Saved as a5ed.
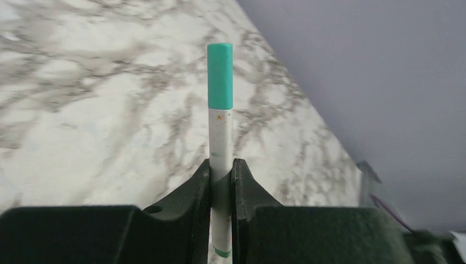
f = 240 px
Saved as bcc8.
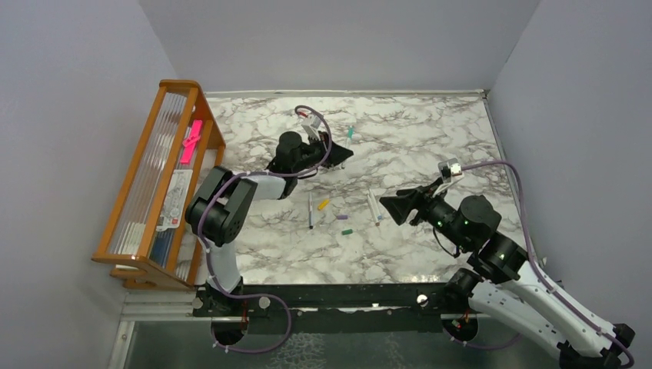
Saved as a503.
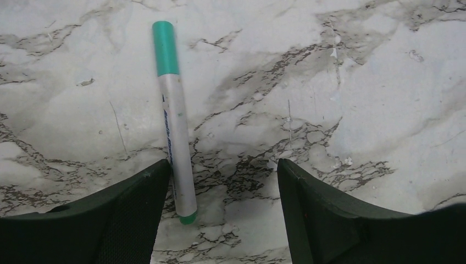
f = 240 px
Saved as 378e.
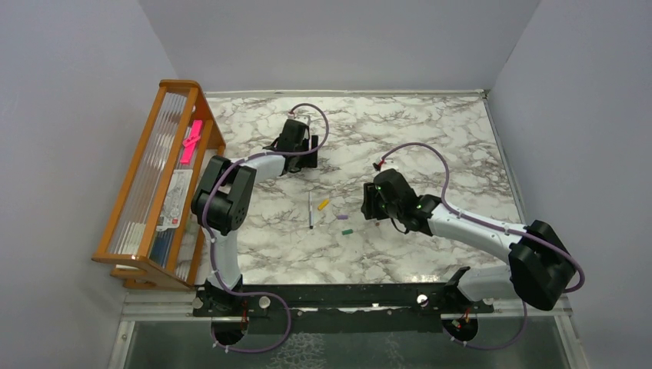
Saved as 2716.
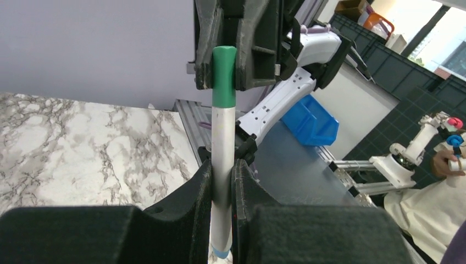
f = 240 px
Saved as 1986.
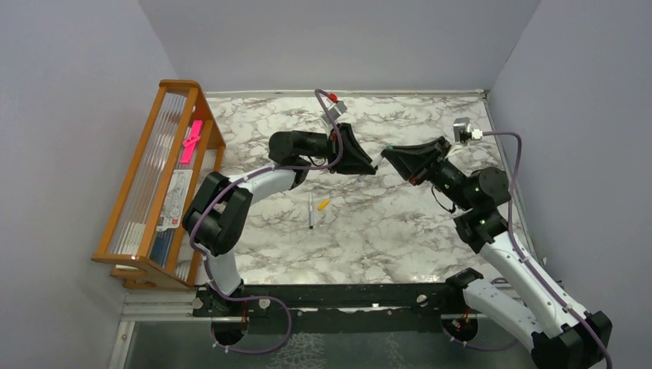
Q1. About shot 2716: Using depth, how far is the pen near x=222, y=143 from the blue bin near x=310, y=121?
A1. 0.775m

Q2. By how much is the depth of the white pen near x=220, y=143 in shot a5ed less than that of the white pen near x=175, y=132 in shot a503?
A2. 0.028m

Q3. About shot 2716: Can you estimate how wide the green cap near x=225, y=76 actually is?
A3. 0.011m

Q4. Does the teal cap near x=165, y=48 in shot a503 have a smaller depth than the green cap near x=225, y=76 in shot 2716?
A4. no

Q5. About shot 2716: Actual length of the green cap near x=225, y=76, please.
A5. 0.031m

